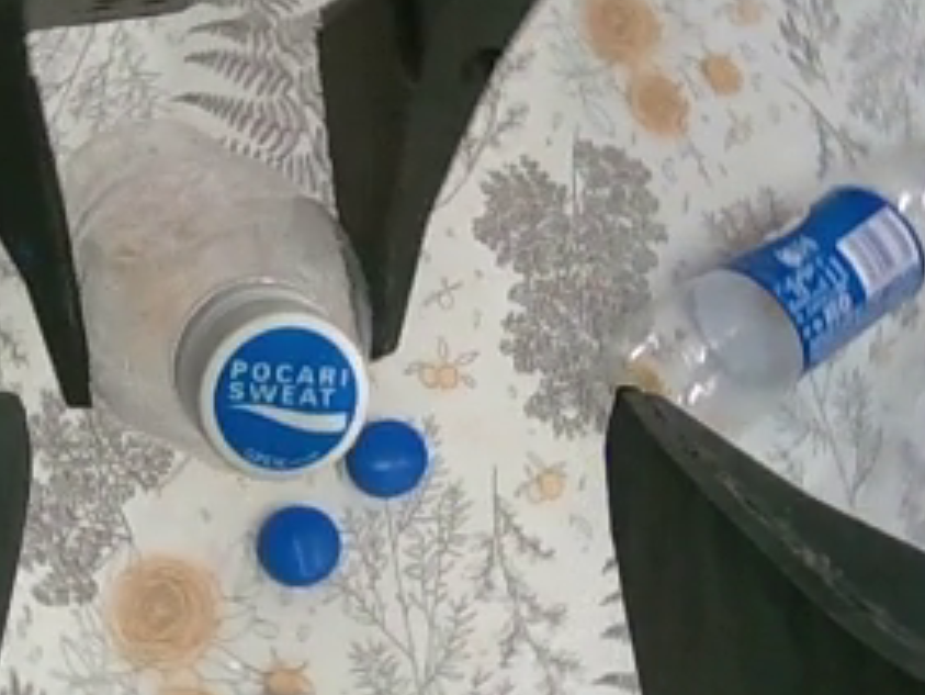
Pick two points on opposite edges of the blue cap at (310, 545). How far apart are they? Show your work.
Actual size: about 3.1 cm
Edges: (258, 545), (340, 545)
Apparent size = 340 - 258 = 82 px
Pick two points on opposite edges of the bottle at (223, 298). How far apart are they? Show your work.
Actual size: about 5.5 cm
Edges: (86, 318), (356, 279)
Apparent size = sqrt((356 - 86)^2 + (318 - 279)^2) = 273 px
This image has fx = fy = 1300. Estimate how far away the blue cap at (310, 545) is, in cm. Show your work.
Depth = focal length * actual size / apparent size = 1300 * 3.1 / 82 = 49.1 cm
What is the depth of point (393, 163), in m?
0.248
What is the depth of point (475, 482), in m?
0.518
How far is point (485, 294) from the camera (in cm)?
54.0
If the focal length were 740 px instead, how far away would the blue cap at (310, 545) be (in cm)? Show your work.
Depth = focal length * actual size / apparent size = 740 * 3.1 / 82 = 28.0 cm
